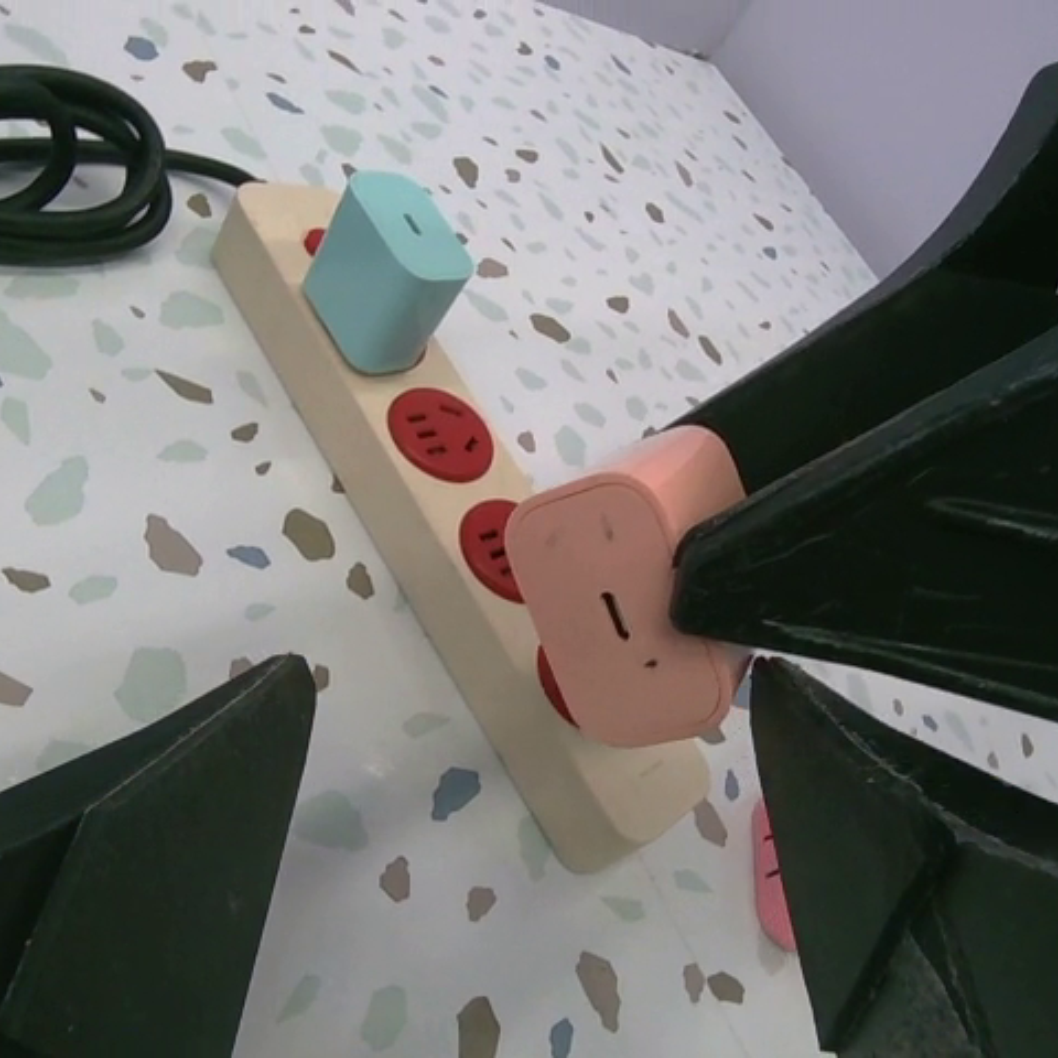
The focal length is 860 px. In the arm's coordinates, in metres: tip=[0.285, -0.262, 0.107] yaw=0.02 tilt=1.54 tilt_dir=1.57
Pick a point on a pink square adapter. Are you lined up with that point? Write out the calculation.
Pink square adapter: pixel (594, 541)
Where the gripper would land if it went straight down: (528, 677)
Error right in the image ≈ -0.007 m, ignoring height (the point only appears right of the landing spot because of the viewpoint)
Error up in the image ≈ 0.005 m
Image right, in the arm's axes = (cos(yaw), sin(yaw)) = (cos(0.02), sin(0.02)) = (1.000, 0.020)
Image up, in the arm's axes = (-sin(yaw), cos(yaw)) = (-0.020, 1.000)
Move = error right × image right + error up × image up = -0.007 × (1.000, 0.020) + 0.005 × (-0.020, 1.000) = (-0.007, 0.005) m
New position = tip + move = (0.285, -0.262) + (-0.007, 0.005) = (0.278, -0.257) m
Length of the move = √((-0.007)² + 0.005²) = 0.009 m
Lined up (within 0.02 m)? 0.009 < 0.02, so yes
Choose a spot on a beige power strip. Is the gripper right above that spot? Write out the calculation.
Beige power strip: pixel (602, 803)
Where the gripper would land if it went straight down: (528, 677)
Error right in the image ≈ 0.065 m
Error up in the image ≈ 0.019 m, ignoring height (the point only appears below the landing spot because of the viewpoint)
Image right, in the arm's axes = (cos(yaw), sin(yaw)) = (cos(0.02), sin(0.02)) = (1.000, 0.020)
Image up, in the arm's axes = (-sin(yaw), cos(yaw)) = (-0.020, 1.000)
Move = error right × image right + error up × image up = 0.065 × (1.000, 0.020) + 0.019 × (-0.020, 1.000) = (0.065, 0.020) m
New position = tip + move = (0.285, -0.262) + (0.065, 0.020) = (0.350, -0.242) m
Length of the move = √(0.065² + 0.020²) = 0.068 m
Lined up (within 0.02 m)? 0.068 ≥ 0.02, so no
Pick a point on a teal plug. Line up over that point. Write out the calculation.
Teal plug: pixel (389, 270)
Where the gripper would land if it went straight down: (528, 677)
Error right in the image ≈ -0.032 m
Error up in the image ≈ 0.137 m
Image right, in the arm's axes = (cos(yaw), sin(yaw)) = (cos(0.02), sin(0.02)) = (1.000, 0.020)
Image up, in the arm's axes = (-sin(yaw), cos(yaw)) = (-0.020, 1.000)
Move = error right × image right + error up × image up = -0.032 × (1.000, 0.020) + 0.137 × (-0.020, 1.000) = (-0.035, 0.136) m
New position = tip + move = (0.285, -0.262) + (-0.035, 0.136) = (0.250, -0.126) m
Length of the move = √((-0.035)² + 0.136²) = 0.140 m
Already lined up (within 0.02 m)? 0.140 ≥ 0.02, so no
